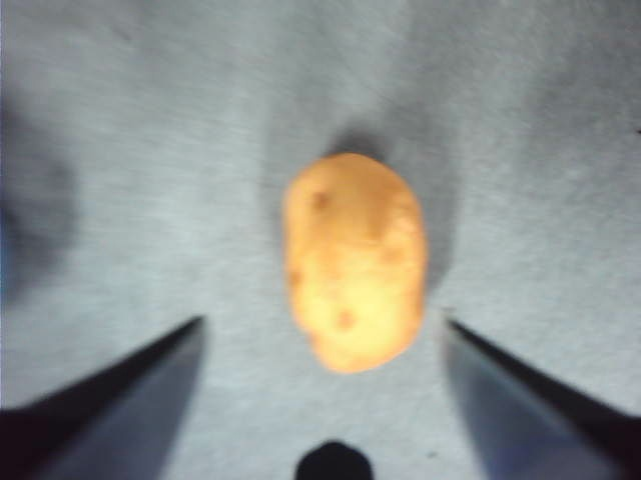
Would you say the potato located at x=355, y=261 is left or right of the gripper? right
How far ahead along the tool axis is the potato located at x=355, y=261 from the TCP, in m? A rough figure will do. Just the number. 0.04
